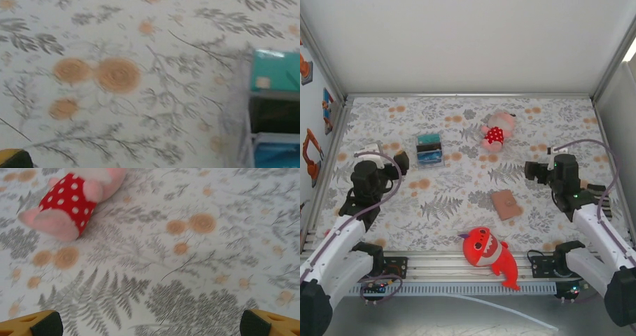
Horizontally, the cards seen at (297, 78) is offset from the gripper to the right.
Moving straight along its axis, the tool tip reaches the level of the cards seen at (297, 78) after 18.3 centimeters.
